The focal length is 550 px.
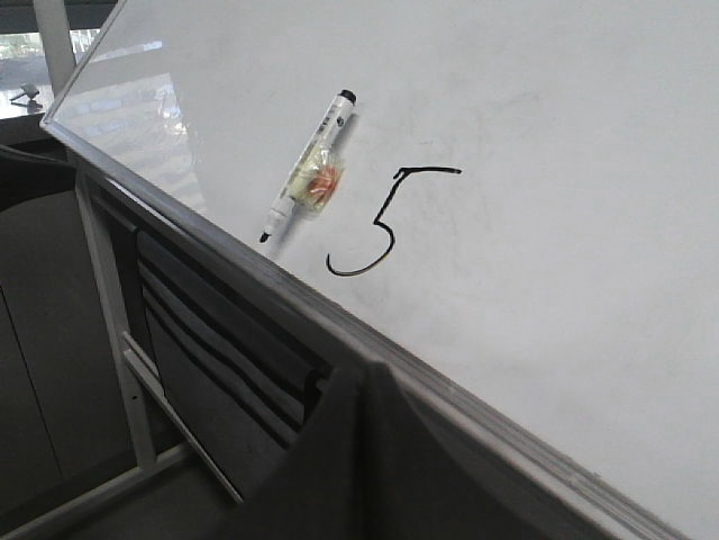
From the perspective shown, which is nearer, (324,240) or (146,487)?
(324,240)

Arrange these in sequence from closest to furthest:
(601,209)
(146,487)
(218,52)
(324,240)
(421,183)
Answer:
1. (601,209)
2. (421,183)
3. (324,240)
4. (218,52)
5. (146,487)

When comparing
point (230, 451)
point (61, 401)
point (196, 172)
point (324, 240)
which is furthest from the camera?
point (61, 401)

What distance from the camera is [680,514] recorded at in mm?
226

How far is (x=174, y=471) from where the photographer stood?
51.87 inches

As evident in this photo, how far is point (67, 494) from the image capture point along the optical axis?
1.178 meters

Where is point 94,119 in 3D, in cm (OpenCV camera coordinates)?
(-34.6, -17.8, 71.3)

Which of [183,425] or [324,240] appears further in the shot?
[183,425]

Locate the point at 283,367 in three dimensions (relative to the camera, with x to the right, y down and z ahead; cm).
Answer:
(-7.2, 9.8, 49.7)

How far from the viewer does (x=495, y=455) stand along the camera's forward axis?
27.2 centimetres

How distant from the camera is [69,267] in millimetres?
965

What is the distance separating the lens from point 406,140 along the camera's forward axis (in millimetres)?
391

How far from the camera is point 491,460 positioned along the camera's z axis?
0.277 metres

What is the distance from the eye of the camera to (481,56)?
1.244 ft

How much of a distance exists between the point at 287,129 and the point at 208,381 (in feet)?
1.143

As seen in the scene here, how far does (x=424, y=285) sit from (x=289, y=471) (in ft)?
0.876

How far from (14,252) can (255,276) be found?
691 mm

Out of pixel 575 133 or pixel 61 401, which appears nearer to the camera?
pixel 575 133

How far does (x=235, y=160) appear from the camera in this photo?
19.78 inches

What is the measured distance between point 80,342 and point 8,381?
0.135m

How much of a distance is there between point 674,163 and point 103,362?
1.090m

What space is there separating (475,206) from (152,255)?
0.472 meters

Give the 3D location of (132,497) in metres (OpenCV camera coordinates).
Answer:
(-0.532, 0.549, 1.273)
